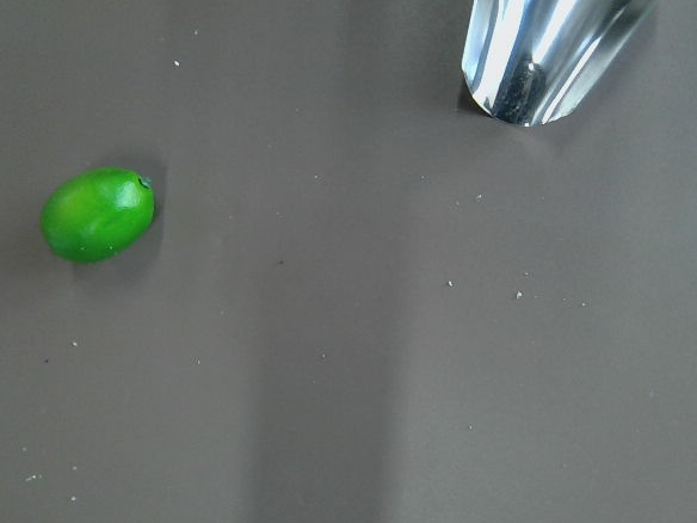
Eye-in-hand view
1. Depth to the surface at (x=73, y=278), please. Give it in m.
0.377 meters
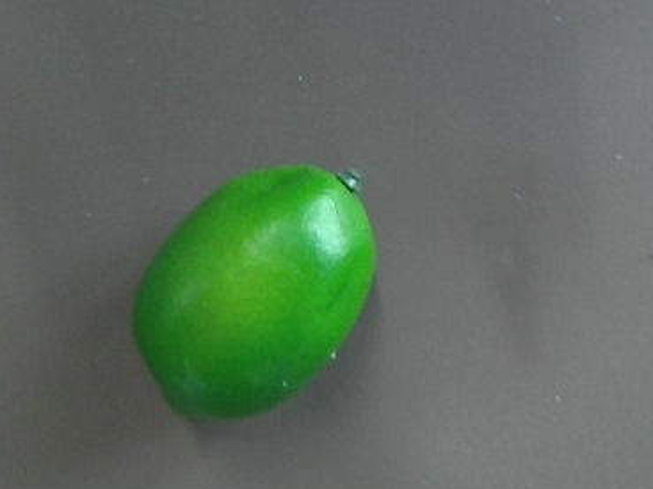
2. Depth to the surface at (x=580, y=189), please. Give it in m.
0.236 meters
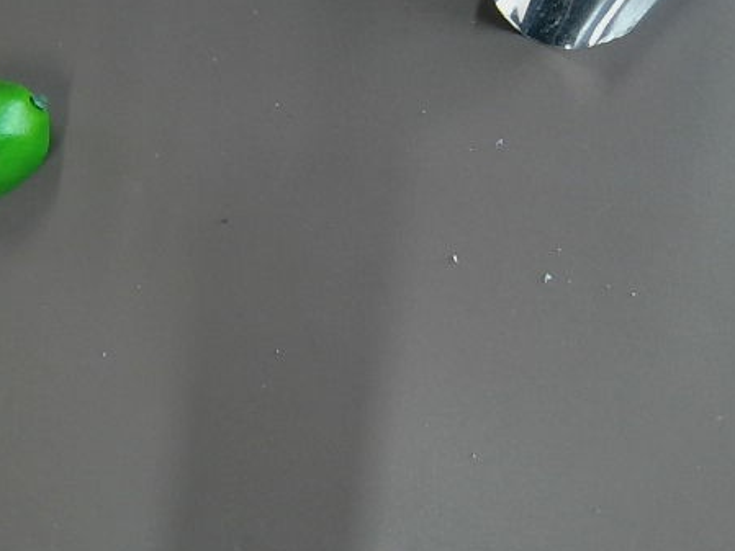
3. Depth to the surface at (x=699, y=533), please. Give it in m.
0.332 meters
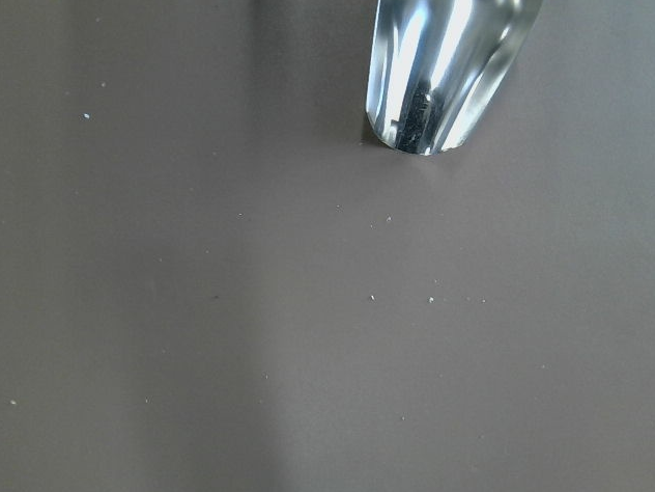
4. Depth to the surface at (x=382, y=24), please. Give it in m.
0.295 meters
